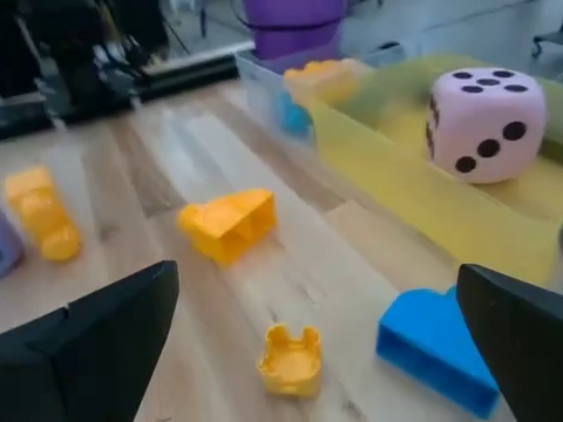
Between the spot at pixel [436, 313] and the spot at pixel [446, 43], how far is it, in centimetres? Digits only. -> 361.9
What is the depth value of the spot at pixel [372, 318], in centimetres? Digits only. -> 24.4
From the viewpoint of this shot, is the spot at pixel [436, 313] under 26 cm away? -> yes
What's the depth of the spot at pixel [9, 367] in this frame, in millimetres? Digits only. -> 51
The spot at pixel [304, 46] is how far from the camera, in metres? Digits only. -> 0.508
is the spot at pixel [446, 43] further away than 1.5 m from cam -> yes
